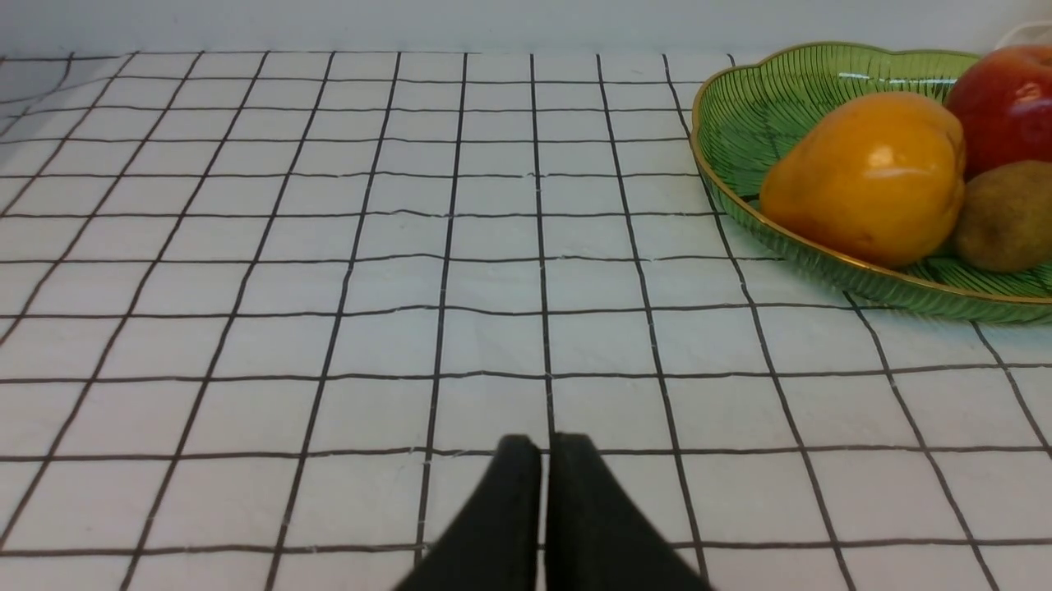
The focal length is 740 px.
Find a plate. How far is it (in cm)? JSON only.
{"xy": [740, 123], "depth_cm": 44.6}
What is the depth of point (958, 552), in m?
0.25
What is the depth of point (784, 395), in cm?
30.5
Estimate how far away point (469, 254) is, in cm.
37.0
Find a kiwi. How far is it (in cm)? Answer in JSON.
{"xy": [1007, 215], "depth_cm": 33.6}
